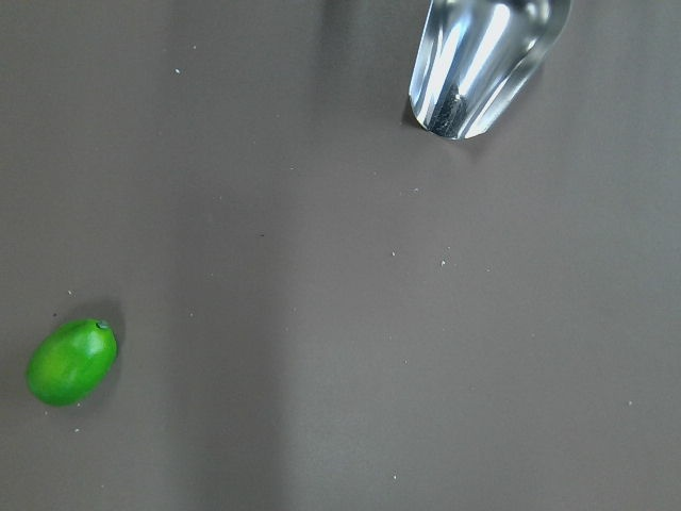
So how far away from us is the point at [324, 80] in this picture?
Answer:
39.4 cm
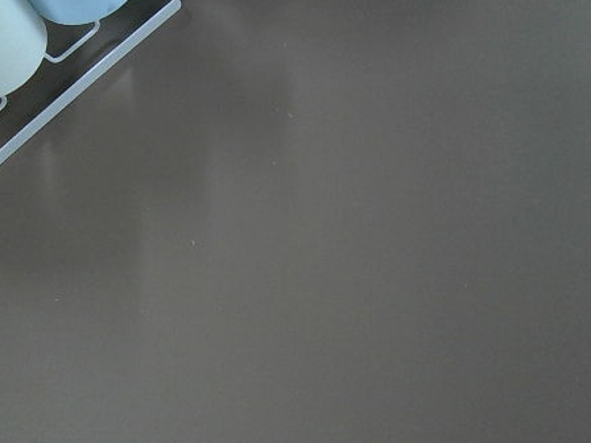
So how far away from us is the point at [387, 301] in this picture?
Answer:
41.0 cm
